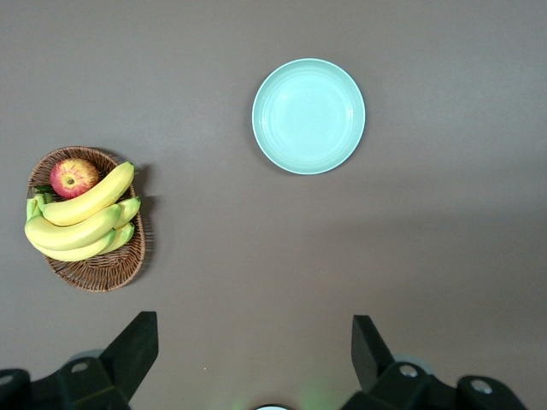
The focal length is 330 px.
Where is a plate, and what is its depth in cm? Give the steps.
Position in the image: (308, 106)
Edge pixels: (308, 58), (308, 173)
Span in pixels = 173 - 58 = 115 px
Physical span ≈ 19.8 cm
Depth = focal length · physical span / span in pixels = 330 · 19.8 / 115 = 56.8 cm
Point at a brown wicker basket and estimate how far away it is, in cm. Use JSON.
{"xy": [105, 272], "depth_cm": 65.0}
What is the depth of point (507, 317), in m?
0.665
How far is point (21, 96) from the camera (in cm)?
60.5
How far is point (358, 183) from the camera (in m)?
0.624
